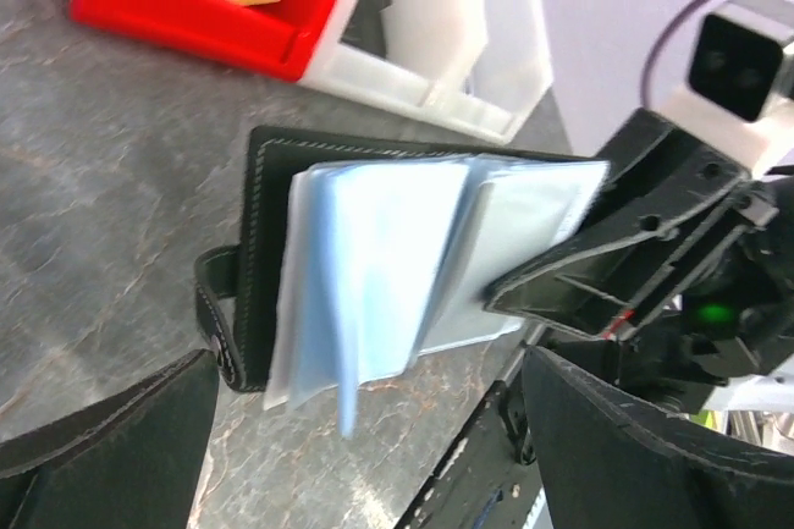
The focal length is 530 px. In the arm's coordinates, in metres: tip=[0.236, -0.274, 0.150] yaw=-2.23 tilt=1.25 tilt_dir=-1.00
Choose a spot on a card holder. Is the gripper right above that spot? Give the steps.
Card holder: pixel (238, 268)
Spot straight below the gripper: (276, 371)
Offset right in the picture: about -0.021 m
Offset up in the picture: about 0.030 m
Picture right, in the arm's axes = (cos(yaw), sin(yaw)) = (cos(-2.23), sin(-2.23)) = (-0.612, -0.790)
Picture up, in the arm's axes = (-sin(yaw), cos(yaw)) = (0.790, -0.612)
Move = offset right * picture right + offset up * picture up = -0.021 * (-0.612, -0.790) + 0.030 * (0.790, -0.612) = (0.037, -0.002) m
Target = tip + move = (0.236, -0.274) + (0.037, -0.002) = (0.273, -0.276) m
Distance to move = sqrt(0.037^2 + (-0.002)^2) = 0.037 m
Lined up (within 0.02 m)? 0.037 >= 0.02, so no
